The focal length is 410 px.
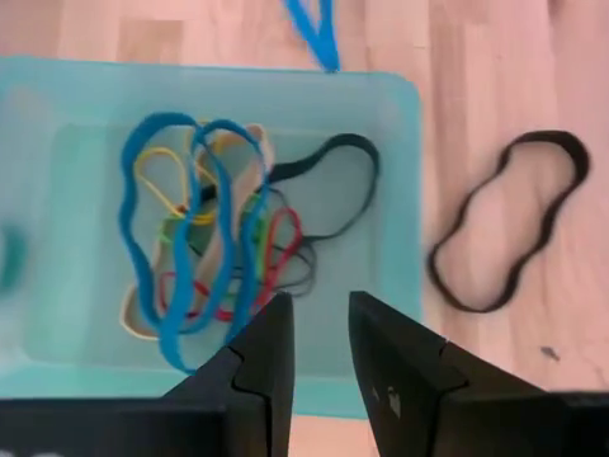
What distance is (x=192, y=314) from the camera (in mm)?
238

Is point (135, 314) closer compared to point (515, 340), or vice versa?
point (135, 314)

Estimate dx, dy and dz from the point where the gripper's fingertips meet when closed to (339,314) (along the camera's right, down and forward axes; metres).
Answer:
(0.019, 0.036, 0.162)

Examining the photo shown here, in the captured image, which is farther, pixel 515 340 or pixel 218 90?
pixel 515 340

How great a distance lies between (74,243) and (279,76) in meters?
0.175

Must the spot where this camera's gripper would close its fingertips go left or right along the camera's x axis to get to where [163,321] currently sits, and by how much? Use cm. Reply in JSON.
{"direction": "left", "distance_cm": 8.5}

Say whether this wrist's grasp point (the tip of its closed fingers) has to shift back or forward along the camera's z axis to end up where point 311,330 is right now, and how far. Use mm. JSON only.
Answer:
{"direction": "forward", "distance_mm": 158}

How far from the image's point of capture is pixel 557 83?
316 mm

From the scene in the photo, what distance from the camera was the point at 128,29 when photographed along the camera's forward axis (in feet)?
0.993

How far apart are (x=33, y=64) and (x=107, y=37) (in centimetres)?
9.1

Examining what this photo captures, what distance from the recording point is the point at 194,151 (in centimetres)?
26.5

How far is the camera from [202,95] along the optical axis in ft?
0.841

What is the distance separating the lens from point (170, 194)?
280 millimetres

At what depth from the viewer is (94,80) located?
24.0 centimetres

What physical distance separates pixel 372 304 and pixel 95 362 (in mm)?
229

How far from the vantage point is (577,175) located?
0.984 feet

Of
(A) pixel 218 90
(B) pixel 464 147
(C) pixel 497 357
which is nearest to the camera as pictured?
(A) pixel 218 90

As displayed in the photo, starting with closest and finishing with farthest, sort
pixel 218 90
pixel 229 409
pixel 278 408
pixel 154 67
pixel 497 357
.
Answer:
pixel 229 409 → pixel 278 408 → pixel 154 67 → pixel 218 90 → pixel 497 357

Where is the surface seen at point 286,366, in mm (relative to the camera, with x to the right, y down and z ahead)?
(-4, 26, 77)

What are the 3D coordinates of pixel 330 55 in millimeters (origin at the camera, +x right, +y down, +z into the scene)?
(19, -129, 308)

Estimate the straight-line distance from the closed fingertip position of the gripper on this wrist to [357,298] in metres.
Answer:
0.012

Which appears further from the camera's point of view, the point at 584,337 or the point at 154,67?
the point at 584,337

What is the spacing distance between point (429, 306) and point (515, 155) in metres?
0.127

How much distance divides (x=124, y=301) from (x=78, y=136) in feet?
0.412

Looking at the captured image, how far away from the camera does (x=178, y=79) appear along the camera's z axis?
0.240 meters

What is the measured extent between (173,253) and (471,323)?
0.200m

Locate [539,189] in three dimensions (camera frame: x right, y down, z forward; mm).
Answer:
(165, -27, 298)
